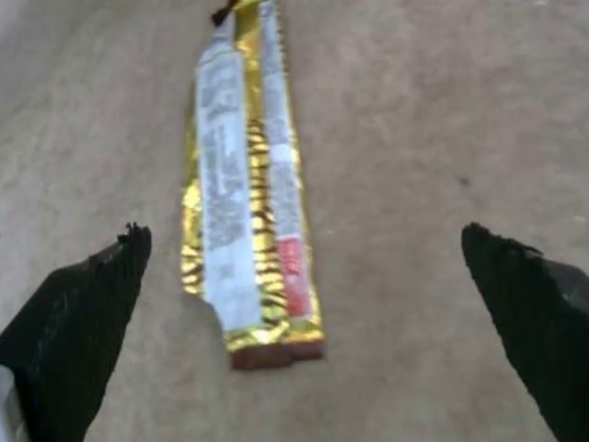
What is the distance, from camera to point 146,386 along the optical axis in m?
0.219

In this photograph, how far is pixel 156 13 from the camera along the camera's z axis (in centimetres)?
31.9

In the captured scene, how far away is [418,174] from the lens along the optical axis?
224mm

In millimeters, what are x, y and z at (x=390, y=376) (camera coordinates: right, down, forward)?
(48, 59, 193)

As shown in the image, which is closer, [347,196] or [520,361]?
[520,361]

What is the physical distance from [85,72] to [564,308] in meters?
0.347

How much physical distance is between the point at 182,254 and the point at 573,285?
0.669 ft

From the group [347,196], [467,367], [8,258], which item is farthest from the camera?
[8,258]

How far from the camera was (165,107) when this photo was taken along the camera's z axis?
0.933 ft

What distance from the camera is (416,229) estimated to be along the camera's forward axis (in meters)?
0.214

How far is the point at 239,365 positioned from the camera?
0.208 metres

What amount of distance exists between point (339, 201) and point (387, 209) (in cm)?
2.7

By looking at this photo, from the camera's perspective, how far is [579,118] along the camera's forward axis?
8.46 inches

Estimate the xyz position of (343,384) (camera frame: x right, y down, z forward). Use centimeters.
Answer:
(2.5, 6.3, 19.6)

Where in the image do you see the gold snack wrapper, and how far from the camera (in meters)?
[250,185], 0.226 meters

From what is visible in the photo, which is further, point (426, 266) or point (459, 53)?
point (459, 53)

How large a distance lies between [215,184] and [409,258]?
11.7 centimetres

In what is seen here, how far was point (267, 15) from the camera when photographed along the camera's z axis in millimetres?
276
